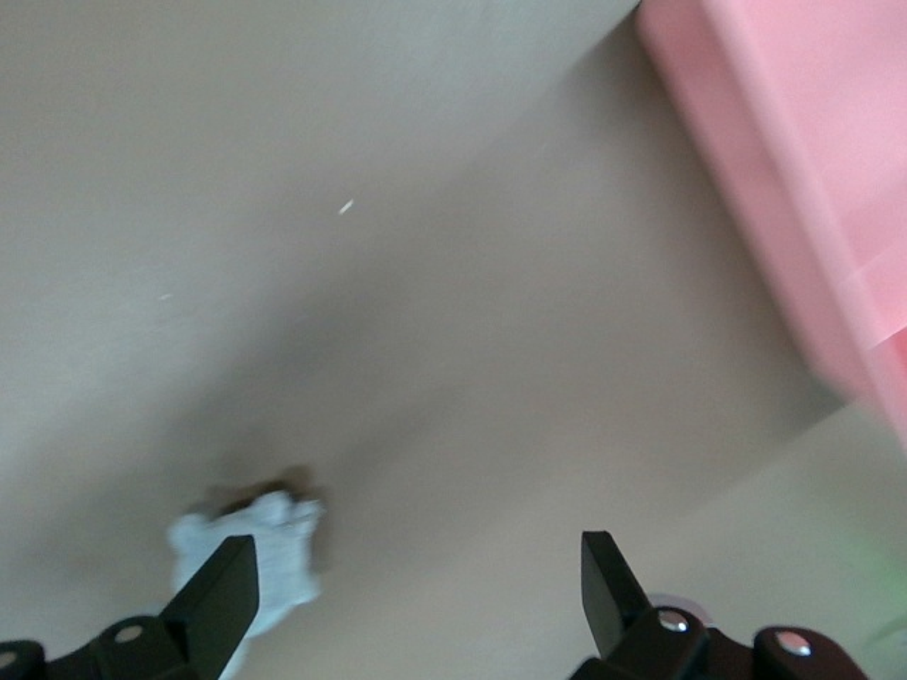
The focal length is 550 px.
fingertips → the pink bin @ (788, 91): 34.5 cm
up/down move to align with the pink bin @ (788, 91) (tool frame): up by 19.2 cm
